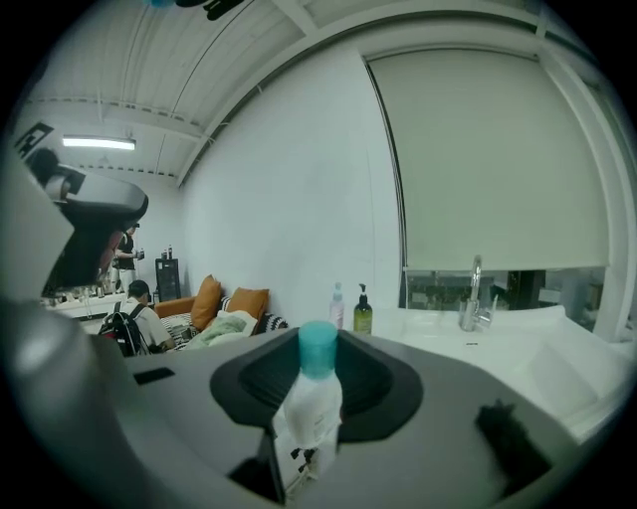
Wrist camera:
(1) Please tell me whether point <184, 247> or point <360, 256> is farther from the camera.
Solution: Looking at point <184, 247> and point <360, 256>, the one further back is point <184, 247>.
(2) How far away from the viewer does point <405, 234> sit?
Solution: The range from the camera to point <405, 234> is 65.9 centimetres.
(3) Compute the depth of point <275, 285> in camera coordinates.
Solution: In this image, the depth of point <275, 285> is roughly 88.1 centimetres.
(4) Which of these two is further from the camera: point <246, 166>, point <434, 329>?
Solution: Of point <246, 166> and point <434, 329>, the more distant from the viewpoint is point <246, 166>.
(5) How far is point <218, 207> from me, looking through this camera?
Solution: From the lens, point <218, 207> is about 129.7 centimetres away.
